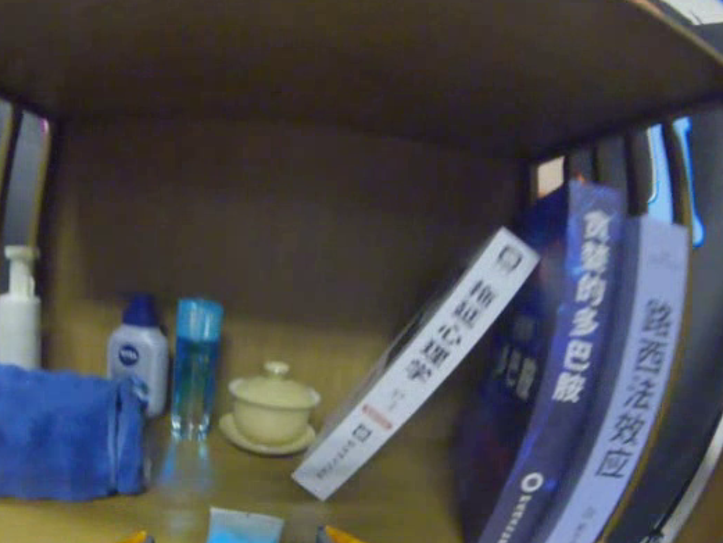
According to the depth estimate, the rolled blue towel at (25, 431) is 197 millimeters from the camera.
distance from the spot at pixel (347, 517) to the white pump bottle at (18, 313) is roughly 351 millimeters
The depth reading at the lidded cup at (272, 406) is 342 millimeters.
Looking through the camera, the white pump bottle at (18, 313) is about 327 millimeters away.
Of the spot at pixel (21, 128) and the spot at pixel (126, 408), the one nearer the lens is the spot at pixel (126, 408).
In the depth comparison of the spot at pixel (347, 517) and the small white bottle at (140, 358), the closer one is the spot at pixel (347, 517).
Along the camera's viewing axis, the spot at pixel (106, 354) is 422 millimeters out.
